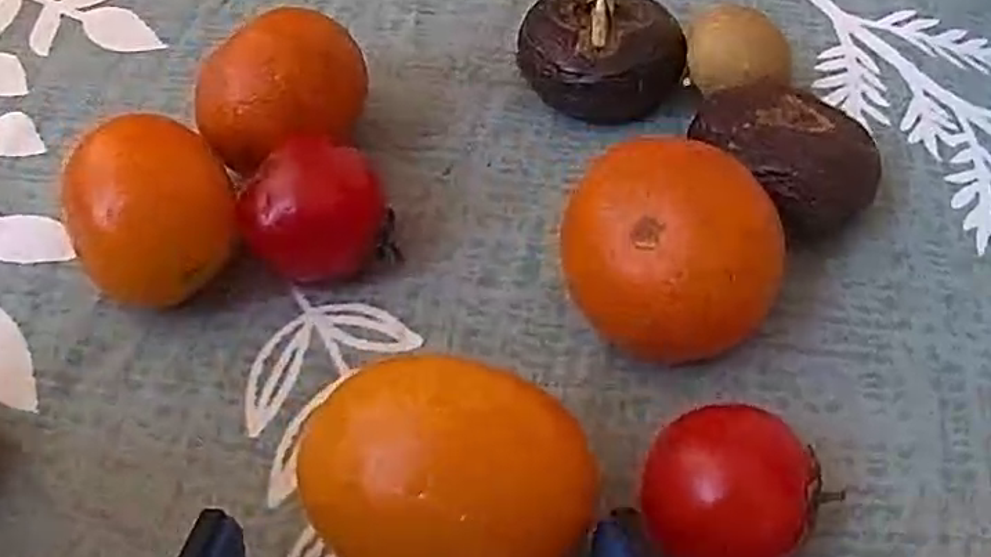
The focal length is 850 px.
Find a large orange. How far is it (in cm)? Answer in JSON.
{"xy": [147, 202], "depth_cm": 15.5}
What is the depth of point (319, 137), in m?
0.169
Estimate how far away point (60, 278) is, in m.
0.184
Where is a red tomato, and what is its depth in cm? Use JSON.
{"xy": [731, 483], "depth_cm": 11.4}
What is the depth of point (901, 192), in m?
0.167
